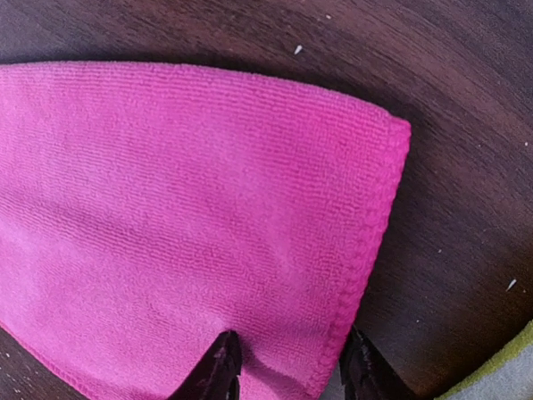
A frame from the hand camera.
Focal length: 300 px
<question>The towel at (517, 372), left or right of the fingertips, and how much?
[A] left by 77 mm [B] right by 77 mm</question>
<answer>[B] right by 77 mm</answer>
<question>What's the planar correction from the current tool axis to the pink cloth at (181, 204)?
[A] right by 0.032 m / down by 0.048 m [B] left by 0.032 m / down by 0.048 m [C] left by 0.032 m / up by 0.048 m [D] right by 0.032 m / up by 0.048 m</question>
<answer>[C] left by 0.032 m / up by 0.048 m</answer>
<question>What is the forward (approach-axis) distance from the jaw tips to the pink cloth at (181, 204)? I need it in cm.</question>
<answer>1.1 cm</answer>
